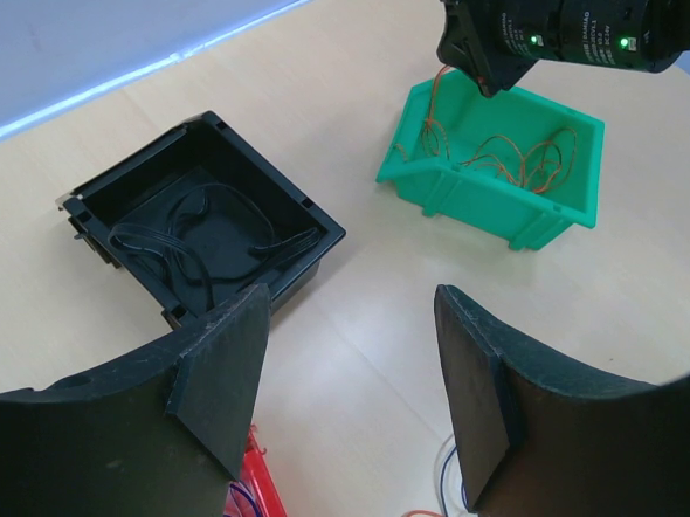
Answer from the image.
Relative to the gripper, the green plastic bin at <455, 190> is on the right.
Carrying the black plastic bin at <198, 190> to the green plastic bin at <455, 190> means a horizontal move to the right in the frame.
